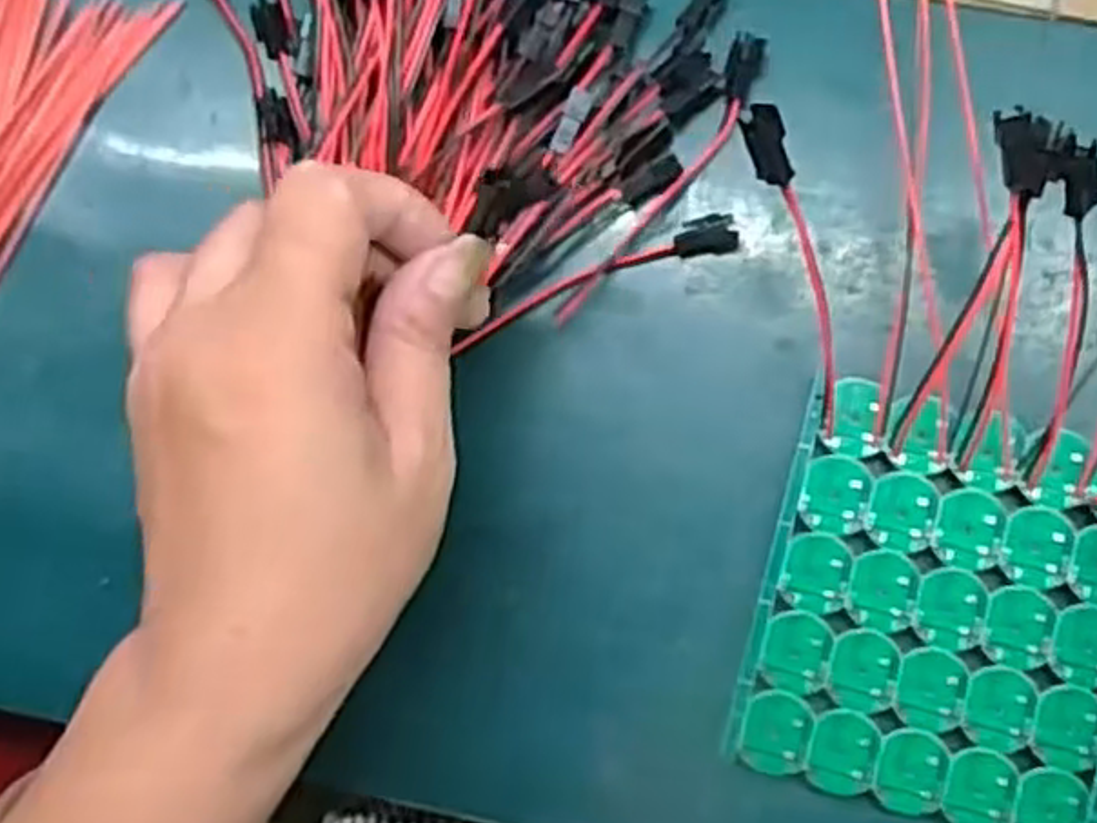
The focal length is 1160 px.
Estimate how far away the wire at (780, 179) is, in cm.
28.8
